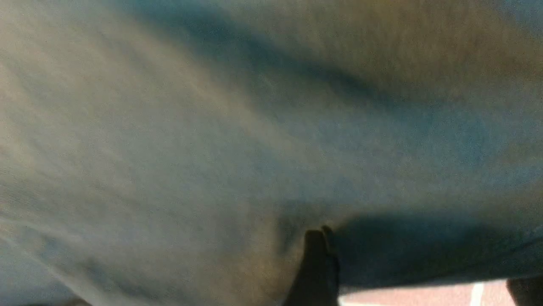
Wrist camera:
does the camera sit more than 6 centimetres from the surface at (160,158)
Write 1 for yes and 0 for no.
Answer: 1
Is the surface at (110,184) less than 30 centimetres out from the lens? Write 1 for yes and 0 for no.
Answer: 1
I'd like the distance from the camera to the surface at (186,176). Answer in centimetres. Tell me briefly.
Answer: From the viewpoint of this photo, the surface at (186,176) is 13.5 centimetres away.
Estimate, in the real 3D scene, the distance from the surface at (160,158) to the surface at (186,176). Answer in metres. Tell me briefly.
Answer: The distance from the surface at (160,158) to the surface at (186,176) is 0.011 metres.
